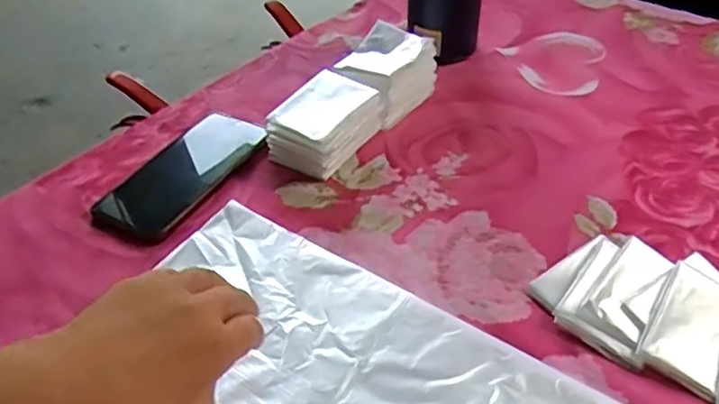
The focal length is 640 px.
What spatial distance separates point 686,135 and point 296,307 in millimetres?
386

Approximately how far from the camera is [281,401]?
39.7cm

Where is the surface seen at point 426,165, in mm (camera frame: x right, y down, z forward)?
(59, -32, 562)

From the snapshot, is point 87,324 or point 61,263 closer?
point 87,324

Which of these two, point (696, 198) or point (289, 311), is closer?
point (289, 311)

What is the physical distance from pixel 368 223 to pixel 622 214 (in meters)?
0.204

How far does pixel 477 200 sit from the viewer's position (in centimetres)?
53.1

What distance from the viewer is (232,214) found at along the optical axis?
0.516m

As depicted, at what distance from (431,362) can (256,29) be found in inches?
62.72

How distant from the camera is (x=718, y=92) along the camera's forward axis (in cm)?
62.2

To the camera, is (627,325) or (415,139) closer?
(627,325)

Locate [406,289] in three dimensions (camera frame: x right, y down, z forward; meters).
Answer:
(0.034, 0.064, 0.467)

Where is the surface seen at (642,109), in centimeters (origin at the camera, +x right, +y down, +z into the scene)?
(26.7, -8.7, 60.8)

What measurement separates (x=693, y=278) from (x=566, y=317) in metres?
0.094

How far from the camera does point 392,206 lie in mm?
529

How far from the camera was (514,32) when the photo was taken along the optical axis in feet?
2.393

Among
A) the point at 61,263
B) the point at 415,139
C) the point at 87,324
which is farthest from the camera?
the point at 415,139

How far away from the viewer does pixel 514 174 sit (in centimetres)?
55.4

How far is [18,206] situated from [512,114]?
444 mm

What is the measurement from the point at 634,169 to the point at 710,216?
7.1cm

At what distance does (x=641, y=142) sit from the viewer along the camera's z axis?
576 millimetres

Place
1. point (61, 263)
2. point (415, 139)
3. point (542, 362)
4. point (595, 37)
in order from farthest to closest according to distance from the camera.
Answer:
point (595, 37)
point (415, 139)
point (61, 263)
point (542, 362)

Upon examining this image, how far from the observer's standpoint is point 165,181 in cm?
56.0
